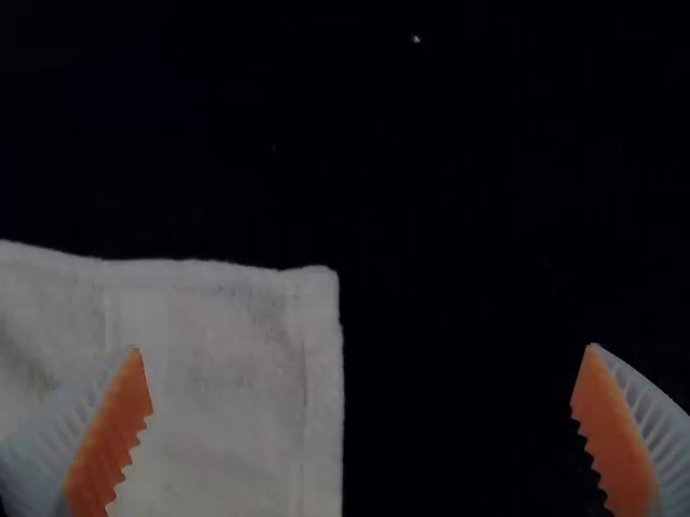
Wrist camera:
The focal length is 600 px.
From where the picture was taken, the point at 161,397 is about 19 centimetres away.
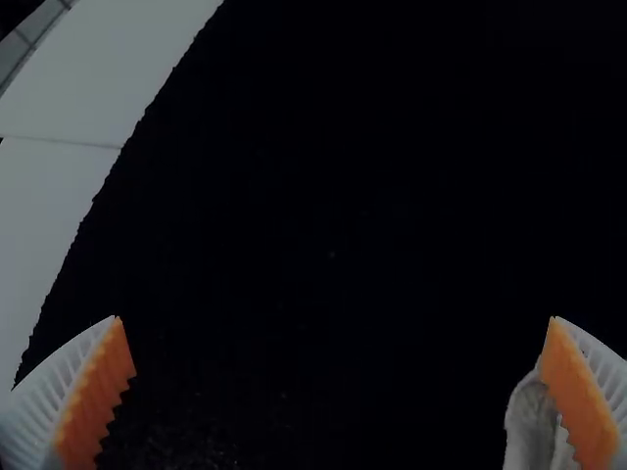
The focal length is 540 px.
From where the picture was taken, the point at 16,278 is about 30 centimetres away.
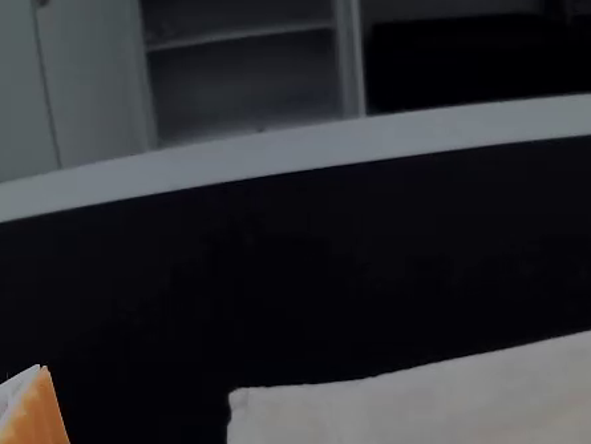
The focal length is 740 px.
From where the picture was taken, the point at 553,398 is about 43 centimetres away.
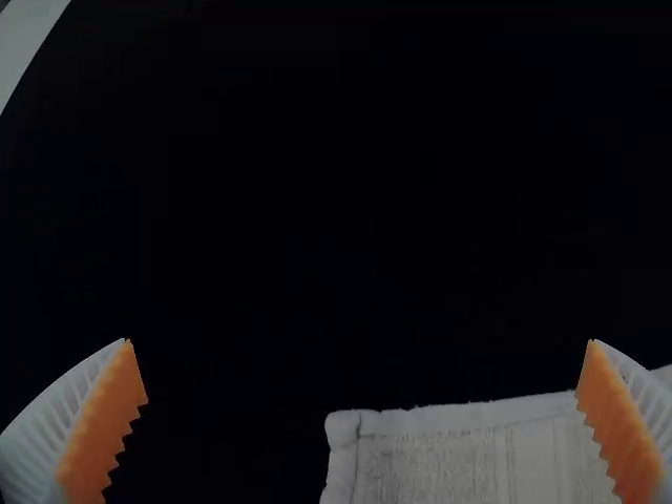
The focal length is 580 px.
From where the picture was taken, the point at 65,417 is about 9 centimetres away.
